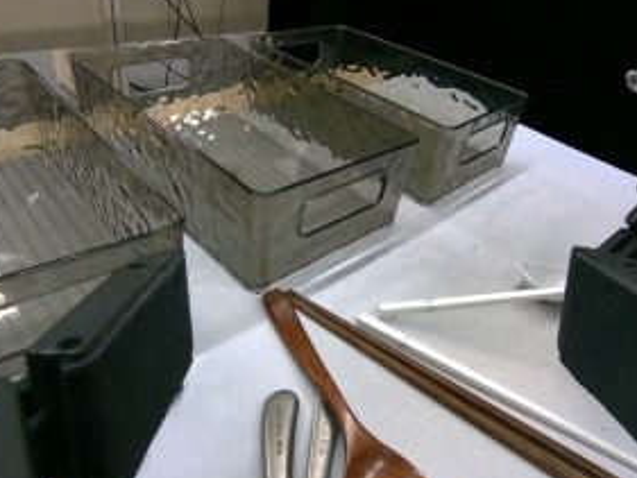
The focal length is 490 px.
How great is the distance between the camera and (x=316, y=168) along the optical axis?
459 mm

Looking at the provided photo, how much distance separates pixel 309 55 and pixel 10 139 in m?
0.337

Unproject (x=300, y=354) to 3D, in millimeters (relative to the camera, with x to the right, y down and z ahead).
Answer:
(-10, 66, 281)

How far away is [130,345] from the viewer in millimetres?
75

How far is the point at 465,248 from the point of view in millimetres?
394

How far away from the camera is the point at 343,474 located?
0.226 meters

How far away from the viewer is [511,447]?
25.4cm

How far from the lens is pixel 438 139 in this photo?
1.321 feet

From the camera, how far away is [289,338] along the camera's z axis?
0.952 feet

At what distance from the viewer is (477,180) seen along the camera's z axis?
1.607 ft

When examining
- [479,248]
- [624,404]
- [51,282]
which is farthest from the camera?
[479,248]

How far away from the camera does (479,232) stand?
414mm

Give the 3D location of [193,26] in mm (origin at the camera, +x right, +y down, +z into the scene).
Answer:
(-428, -736, 1711)

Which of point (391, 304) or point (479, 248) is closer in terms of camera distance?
point (391, 304)

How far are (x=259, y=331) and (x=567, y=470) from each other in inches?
7.20

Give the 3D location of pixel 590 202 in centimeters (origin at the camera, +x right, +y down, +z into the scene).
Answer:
(27.4, -3.7, 48.3)

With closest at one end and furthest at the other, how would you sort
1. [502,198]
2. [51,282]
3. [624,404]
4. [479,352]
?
[624,404] < [51,282] < [479,352] < [502,198]

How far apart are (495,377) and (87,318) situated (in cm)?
27.0

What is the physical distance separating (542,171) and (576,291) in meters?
0.482

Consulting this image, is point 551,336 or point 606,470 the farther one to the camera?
point 551,336

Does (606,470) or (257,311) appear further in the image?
(257,311)

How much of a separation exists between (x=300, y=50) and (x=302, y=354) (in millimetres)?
420

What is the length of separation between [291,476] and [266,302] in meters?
0.112
